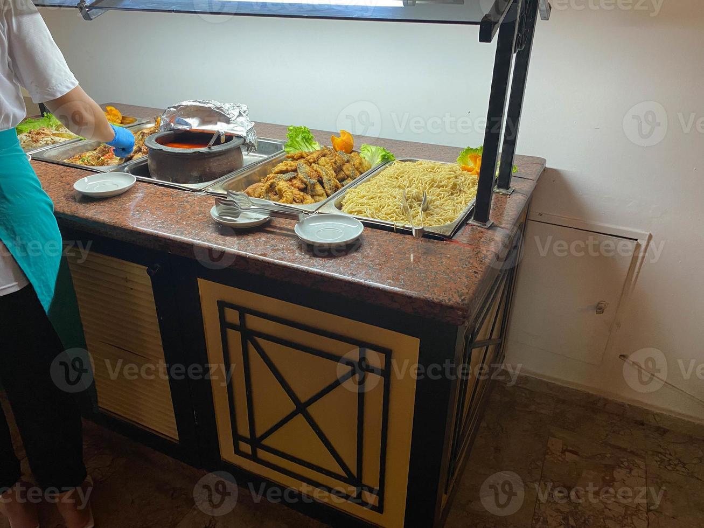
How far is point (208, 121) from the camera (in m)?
1.910
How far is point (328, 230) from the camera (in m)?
1.334
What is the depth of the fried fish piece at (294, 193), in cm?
157.1
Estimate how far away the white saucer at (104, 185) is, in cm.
158.7
